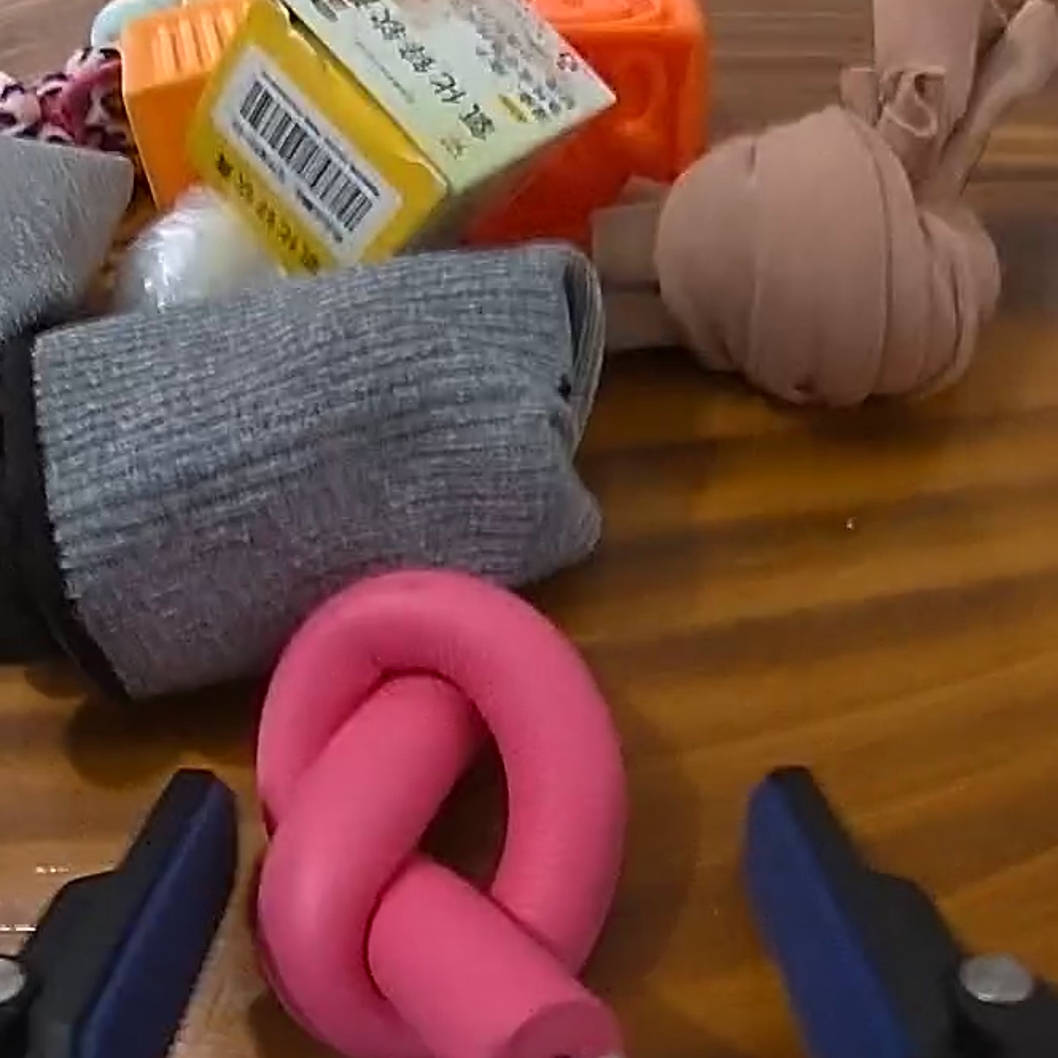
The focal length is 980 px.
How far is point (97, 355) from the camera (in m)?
0.13
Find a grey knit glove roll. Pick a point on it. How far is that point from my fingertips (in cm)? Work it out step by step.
Where the fingertips would meet: pixel (495, 802), depth ≈ 12.9 cm
Grey knit glove roll: pixel (202, 471), depth ≈ 11.7 cm
Ahead = object depth - fingertip depth = 11.7 - 12.9 = -1.2 cm
Right of the fingertips ≈ -3.6 cm
Down from the fingertips ≈ -4.4 cm
Straight-line distance = sqrt(ahead^2 + right^2 + down^2) = sqrt((-1.2)^2 + (-3.6)^2 + (-4.4)^2) = 5.8 cm
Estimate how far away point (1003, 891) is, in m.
0.12
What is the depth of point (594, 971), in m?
0.12
